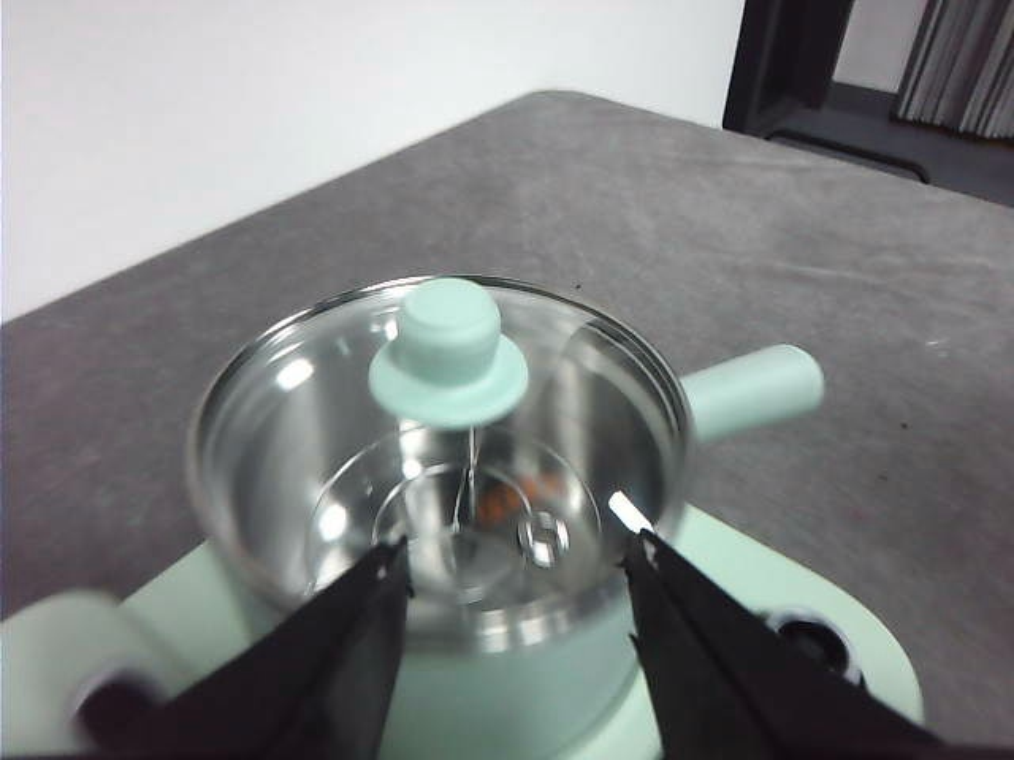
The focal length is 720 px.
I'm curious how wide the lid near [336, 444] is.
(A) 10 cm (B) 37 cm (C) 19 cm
A
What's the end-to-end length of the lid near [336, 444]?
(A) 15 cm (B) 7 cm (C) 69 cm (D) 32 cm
A
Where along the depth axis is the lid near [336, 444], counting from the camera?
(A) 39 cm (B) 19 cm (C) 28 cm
C
